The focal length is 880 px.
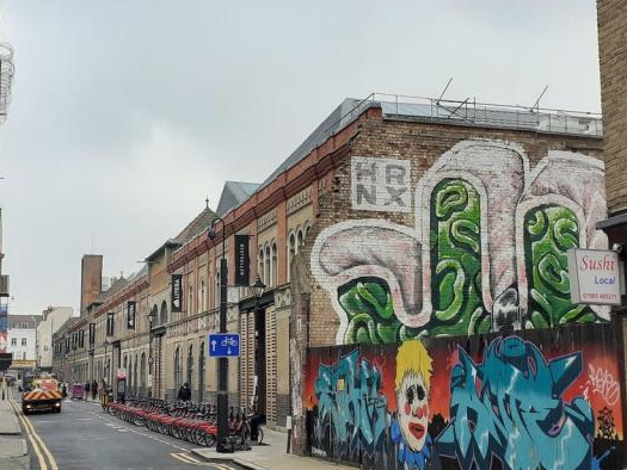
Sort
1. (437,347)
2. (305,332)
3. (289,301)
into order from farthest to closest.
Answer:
1. (289,301)
2. (305,332)
3. (437,347)

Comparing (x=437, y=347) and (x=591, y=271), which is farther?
(x=437, y=347)

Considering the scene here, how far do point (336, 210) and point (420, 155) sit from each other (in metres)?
3.45

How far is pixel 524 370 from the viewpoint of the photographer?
43.5ft

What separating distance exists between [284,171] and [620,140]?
848 inches

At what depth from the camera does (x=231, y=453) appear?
23.1 m

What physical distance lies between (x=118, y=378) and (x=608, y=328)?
157 feet

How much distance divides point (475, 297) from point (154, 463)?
12.6 meters

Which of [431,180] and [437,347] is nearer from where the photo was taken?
[437,347]

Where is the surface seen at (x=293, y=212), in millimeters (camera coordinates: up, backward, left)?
(779, -31264, 734)

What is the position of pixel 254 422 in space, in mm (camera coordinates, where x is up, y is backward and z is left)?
(-5697, -26265, 1774)

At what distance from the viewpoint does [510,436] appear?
13.4 m

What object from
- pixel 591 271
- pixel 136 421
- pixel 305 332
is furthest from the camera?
pixel 136 421

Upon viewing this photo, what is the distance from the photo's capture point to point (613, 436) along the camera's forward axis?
11457mm

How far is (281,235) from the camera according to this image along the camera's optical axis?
32372 millimetres

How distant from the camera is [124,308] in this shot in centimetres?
7062

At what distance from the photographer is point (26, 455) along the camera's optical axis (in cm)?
2256

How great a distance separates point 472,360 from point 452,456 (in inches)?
68.5

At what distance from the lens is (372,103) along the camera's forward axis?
2885 centimetres

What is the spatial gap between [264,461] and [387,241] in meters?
9.29

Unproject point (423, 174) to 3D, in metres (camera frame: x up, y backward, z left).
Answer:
(1.93, -28.42, -3.52)

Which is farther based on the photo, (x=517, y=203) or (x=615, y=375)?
(x=517, y=203)

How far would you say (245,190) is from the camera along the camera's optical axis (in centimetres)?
5061
